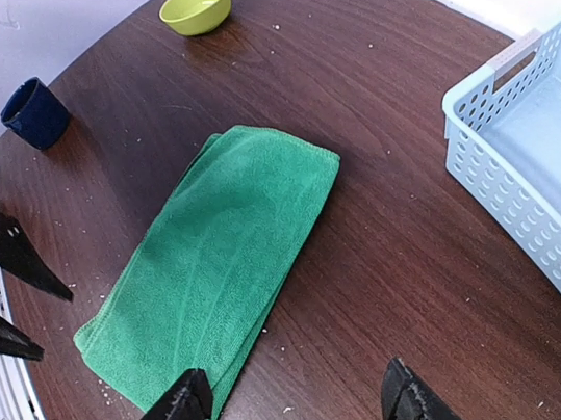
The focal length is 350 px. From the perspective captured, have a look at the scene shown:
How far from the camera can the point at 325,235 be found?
29.5cm

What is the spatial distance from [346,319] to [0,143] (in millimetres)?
720

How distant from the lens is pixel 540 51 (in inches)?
9.39

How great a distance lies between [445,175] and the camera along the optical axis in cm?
28.6

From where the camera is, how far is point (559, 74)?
278 mm

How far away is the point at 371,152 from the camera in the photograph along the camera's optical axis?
31.6 centimetres

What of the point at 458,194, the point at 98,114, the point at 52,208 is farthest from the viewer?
the point at 98,114

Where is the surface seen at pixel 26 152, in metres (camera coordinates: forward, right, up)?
(0.498, -0.442, 0.096)

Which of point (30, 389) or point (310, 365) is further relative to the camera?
point (30, 389)

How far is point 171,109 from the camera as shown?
41.8cm

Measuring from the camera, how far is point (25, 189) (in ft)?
1.49

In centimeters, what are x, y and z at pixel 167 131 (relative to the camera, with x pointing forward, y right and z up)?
(40.4, -13.7, 9.4)

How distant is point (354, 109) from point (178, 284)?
23.8cm

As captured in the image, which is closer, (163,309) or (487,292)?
(487,292)

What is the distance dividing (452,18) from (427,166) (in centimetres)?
23.6

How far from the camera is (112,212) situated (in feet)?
1.23

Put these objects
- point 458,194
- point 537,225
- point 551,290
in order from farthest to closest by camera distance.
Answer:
1. point 458,194
2. point 551,290
3. point 537,225

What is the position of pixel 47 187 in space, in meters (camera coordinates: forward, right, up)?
(0.435, -0.338, 0.030)

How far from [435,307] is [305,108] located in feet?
0.77

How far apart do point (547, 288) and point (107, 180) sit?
472 mm

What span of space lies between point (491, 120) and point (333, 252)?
0.19m

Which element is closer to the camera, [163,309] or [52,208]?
[163,309]

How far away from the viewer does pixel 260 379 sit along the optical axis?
0.26 m
